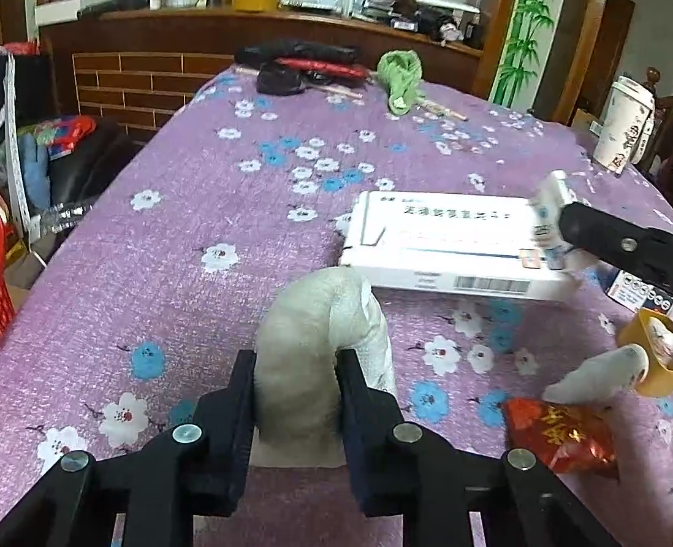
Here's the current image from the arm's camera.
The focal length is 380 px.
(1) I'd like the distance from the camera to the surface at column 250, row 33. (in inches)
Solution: About 27.0 in
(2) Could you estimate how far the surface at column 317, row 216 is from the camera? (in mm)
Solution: About 274 mm
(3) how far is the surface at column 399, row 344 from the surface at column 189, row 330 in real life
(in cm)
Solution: About 11.3 cm
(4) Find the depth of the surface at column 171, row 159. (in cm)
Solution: About 29.6 cm
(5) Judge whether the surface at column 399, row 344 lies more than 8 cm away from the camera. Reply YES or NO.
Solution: YES
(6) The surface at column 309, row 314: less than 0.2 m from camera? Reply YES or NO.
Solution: YES
